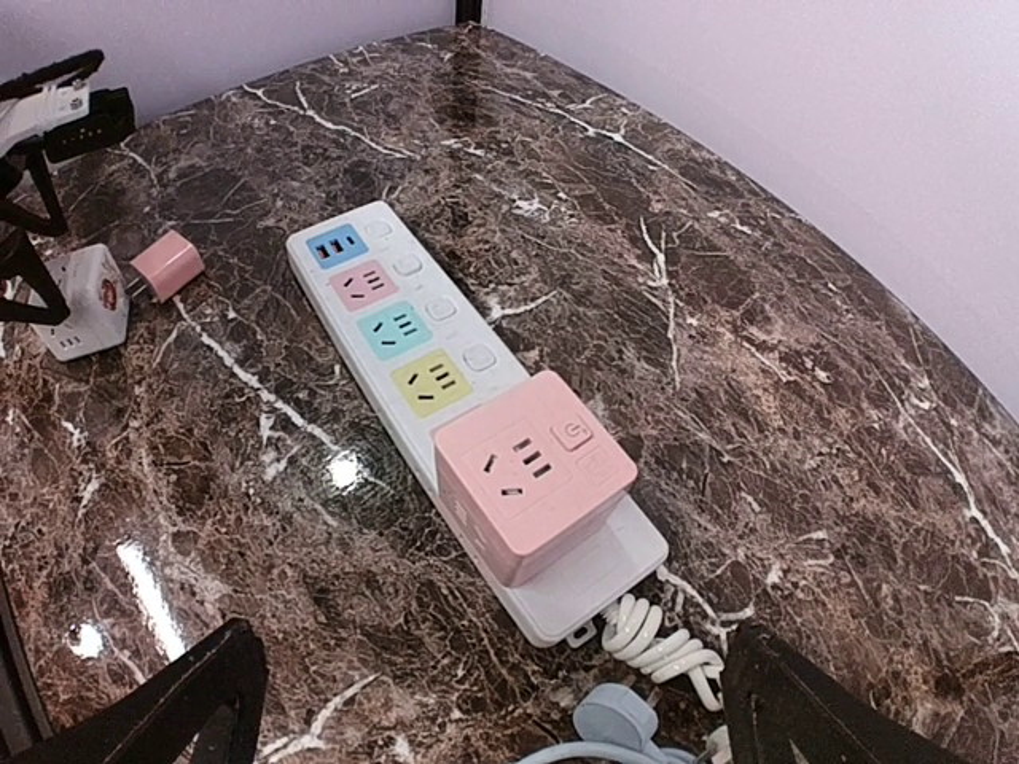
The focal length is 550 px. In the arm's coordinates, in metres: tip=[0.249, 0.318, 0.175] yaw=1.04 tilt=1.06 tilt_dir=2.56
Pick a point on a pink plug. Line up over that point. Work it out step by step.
Pink plug: at (167, 266)
Going straight down, the gripper lands at: (465, 693)
Gap right in the image: about -0.220 m
Gap up in the image: about 0.247 m
Image right, in the arm's axes = (cos(yaw), sin(yaw)) = (cos(1.04), sin(1.04)) = (0.506, 0.862)
Image up, in the arm's axes = (-sin(yaw), cos(yaw)) = (-0.862, 0.506)
Move = gap right * image right + gap up * image up = -0.220 * (0.506, 0.862) + 0.247 * (-0.862, 0.506) = (-0.324, -0.065) m
Target = tip + move = (0.249, 0.318) + (-0.324, -0.065) = (-0.075, 0.253) m
Length of the move = sqrt((-0.324)^2 + (-0.065)^2) = 0.330 m
Lined up to begin with (within 0.02 m)? 0.330 >= 0.02, so no
